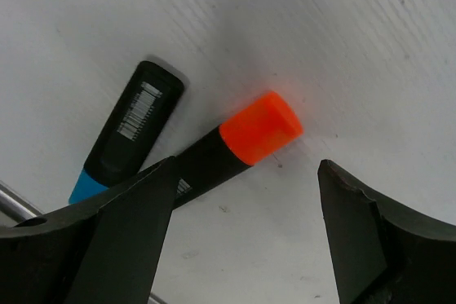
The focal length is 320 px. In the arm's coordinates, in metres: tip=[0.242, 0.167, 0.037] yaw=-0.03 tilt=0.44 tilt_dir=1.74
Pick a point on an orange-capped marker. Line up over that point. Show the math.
Orange-capped marker: at (236, 145)
Where the gripper would land: (249, 156)
Offset right in the image: about -0.006 m
Offset up in the image: about 0.007 m
Image right, in the arm's axes = (cos(yaw), sin(yaw)) = (cos(-0.03), sin(-0.03)) = (1.000, -0.030)
Image up, in the arm's axes = (-sin(yaw), cos(yaw)) = (0.030, 1.000)
Move = offset right * image right + offset up * image up = -0.006 * (1.000, -0.030) + 0.007 * (0.030, 1.000) = (-0.006, 0.007) m
New position = tip + move = (0.242, 0.167) + (-0.006, 0.007) = (0.236, 0.174) m
Distance to move = sqrt((-0.006)^2 + 0.007^2) = 0.009 m
Lined up already (within 0.02 m)? 0.009 < 0.02, so yes
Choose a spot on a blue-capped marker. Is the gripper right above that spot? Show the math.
Blue-capped marker: at (130, 134)
Where the gripper would land: (249, 156)
Offset right in the image: about -0.060 m
Offset up in the image: about 0.008 m
Image right, in the arm's axes = (cos(yaw), sin(yaw)) = (cos(-0.03), sin(-0.03)) = (1.000, -0.030)
Image up, in the arm's axes = (-sin(yaw), cos(yaw)) = (0.030, 1.000)
Move = offset right * image right + offset up * image up = -0.060 * (1.000, -0.030) + 0.008 * (0.030, 1.000) = (-0.060, 0.010) m
New position = tip + move = (0.242, 0.167) + (-0.060, 0.010) = (0.182, 0.177) m
Distance to move = sqrt((-0.060)^2 + 0.010^2) = 0.061 m
Lined up (within 0.02 m)? 0.061 >= 0.02, so no
